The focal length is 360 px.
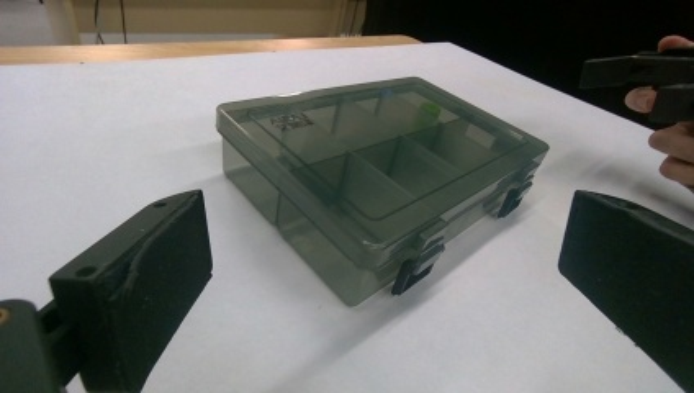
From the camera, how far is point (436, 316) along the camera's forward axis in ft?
0.595

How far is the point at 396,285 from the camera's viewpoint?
6.95 inches

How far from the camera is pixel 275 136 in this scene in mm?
199

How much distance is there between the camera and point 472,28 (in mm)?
1232

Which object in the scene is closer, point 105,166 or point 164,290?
point 164,290

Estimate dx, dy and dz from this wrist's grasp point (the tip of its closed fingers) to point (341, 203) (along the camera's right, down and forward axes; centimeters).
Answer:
(-1.2, 0.1, 5.2)

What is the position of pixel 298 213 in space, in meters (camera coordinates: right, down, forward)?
(-0.024, 0.008, 0.179)

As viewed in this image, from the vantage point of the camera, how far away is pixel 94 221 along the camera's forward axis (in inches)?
7.16

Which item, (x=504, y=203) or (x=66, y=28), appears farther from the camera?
(x=66, y=28)

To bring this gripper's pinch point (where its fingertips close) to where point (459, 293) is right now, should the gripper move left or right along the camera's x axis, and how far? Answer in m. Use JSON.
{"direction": "right", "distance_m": 0.052}

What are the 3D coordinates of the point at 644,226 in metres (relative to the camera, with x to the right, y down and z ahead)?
(0.063, 0.006, 0.074)

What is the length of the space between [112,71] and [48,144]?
121 mm

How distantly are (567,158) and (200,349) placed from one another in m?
0.387

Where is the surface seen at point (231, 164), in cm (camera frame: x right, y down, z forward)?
(-7.1, -2.0, 21.8)

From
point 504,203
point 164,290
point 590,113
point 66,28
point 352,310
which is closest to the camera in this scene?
point 164,290

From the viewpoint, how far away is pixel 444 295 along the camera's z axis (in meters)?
0.193

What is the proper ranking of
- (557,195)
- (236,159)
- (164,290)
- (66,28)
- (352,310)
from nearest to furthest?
(164,290) < (352,310) < (236,159) < (557,195) < (66,28)

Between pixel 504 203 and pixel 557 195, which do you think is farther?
pixel 557 195

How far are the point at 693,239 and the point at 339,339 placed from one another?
0.423ft

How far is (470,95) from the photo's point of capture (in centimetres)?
46.8

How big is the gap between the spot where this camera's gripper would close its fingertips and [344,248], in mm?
47

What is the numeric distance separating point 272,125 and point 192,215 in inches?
5.36

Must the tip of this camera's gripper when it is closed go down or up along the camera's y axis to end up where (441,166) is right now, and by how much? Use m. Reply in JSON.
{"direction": "up", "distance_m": 0.021}

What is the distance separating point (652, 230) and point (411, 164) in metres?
0.162

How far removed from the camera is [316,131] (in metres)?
0.216

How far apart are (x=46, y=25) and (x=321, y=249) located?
2.721 metres

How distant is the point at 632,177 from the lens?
37.0cm
